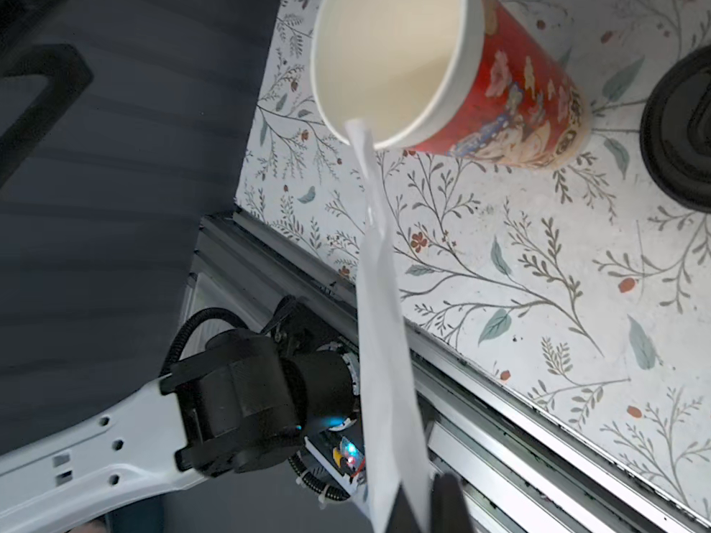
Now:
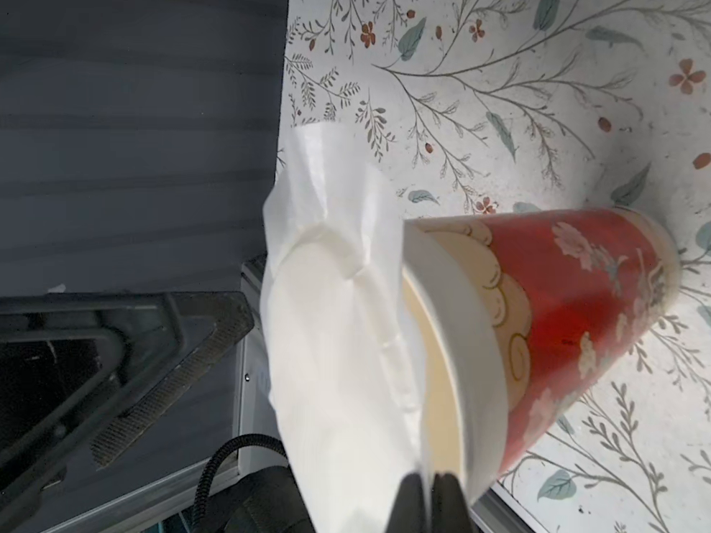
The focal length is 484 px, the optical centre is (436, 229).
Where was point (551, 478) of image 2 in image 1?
[490, 319]
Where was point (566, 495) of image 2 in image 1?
[503, 330]
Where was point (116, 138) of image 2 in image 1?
[113, 57]
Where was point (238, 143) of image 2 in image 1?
[219, 94]
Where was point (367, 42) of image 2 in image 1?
out of view
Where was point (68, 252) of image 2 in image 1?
[44, 154]
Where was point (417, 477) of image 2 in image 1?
on the gripper
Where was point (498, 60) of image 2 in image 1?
out of view
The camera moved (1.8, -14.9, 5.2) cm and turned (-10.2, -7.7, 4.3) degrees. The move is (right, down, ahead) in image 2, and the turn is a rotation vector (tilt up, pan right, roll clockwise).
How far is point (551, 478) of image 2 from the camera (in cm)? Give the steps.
Same point in image 1: (490, 319)
Lens distortion: small, but non-square pixels can throw off triangulation
Depth ≈ 29.8 cm
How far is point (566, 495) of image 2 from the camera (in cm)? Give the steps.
Same point in image 1: (503, 330)
Lens distortion: small, but non-square pixels can throw off triangulation
Depth ≈ 29.0 cm
